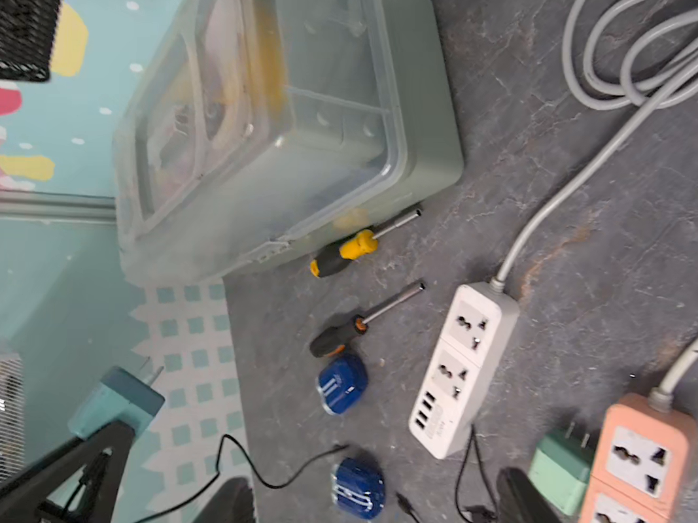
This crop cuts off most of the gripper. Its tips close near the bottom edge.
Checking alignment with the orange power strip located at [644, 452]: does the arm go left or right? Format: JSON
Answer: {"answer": "right"}
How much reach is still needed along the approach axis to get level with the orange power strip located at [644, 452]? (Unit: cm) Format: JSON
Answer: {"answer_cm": 15}
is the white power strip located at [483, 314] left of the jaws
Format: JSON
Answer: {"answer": false}
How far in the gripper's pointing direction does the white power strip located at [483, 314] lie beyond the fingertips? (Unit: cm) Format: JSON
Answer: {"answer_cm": 27}
